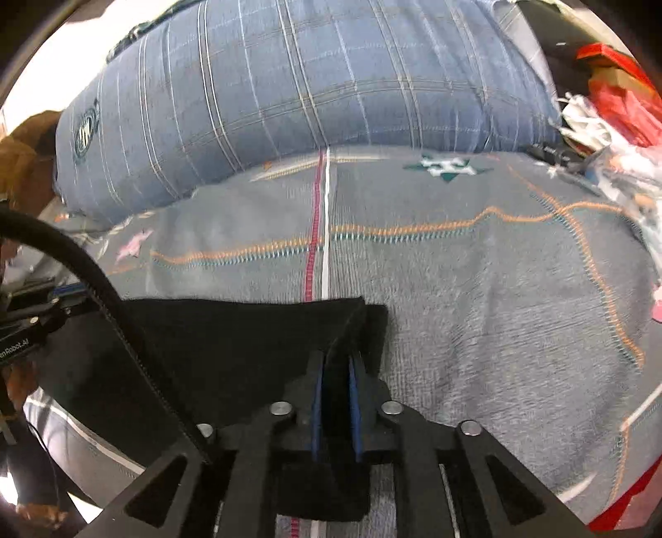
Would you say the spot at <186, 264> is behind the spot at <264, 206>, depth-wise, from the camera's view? no
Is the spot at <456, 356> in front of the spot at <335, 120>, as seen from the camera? yes
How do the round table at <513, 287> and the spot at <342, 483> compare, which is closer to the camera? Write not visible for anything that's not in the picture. not visible
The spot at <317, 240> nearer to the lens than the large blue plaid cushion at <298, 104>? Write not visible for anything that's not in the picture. yes
